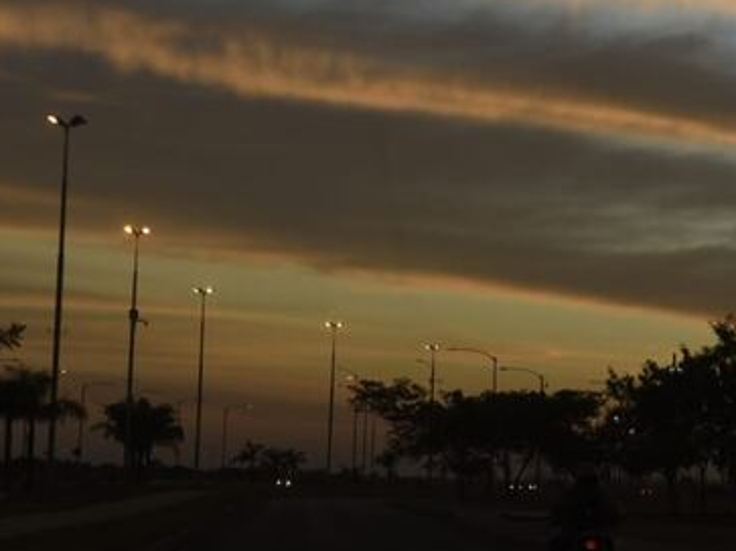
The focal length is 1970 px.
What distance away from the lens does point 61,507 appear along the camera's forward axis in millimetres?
69357

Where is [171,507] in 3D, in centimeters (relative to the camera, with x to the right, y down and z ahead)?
(-775, 919, 7892)

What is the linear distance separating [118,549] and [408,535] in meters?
17.0

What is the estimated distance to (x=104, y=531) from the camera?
160ft

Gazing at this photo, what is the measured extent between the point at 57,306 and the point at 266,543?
1061 inches

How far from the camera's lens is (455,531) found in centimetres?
6132

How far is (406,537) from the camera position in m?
54.3

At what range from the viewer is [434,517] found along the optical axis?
78.1 meters

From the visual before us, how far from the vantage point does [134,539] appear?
1790 inches

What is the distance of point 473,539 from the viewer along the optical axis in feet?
180

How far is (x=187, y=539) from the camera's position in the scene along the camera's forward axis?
5089 centimetres

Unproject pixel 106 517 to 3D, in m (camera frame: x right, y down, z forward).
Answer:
(-7.99, 7.43, 61.30)

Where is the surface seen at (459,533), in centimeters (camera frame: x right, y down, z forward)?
(275, 780, 5950)

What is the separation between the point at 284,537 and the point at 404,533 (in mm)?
5988

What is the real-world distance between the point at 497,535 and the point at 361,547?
11.1m

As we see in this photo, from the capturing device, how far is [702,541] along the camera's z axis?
173ft
